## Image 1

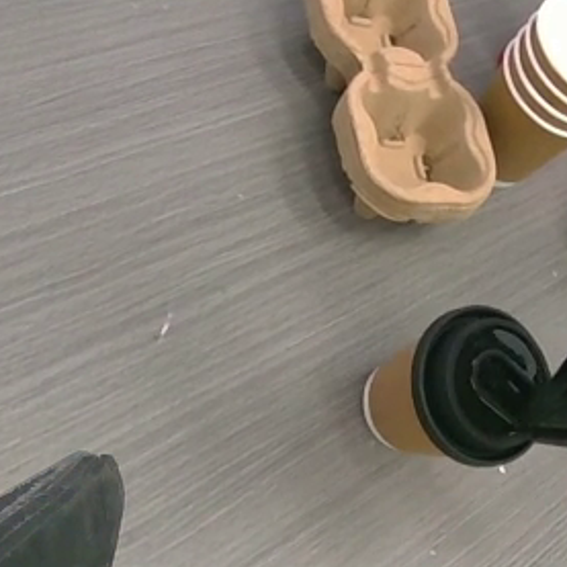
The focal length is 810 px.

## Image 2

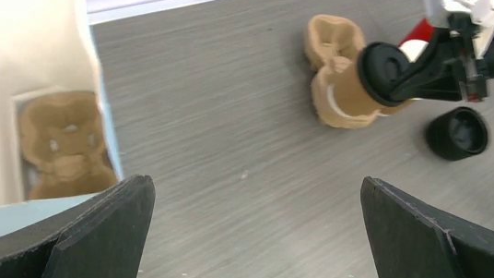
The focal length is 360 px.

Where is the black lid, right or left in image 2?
Right
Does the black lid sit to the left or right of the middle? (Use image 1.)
Right
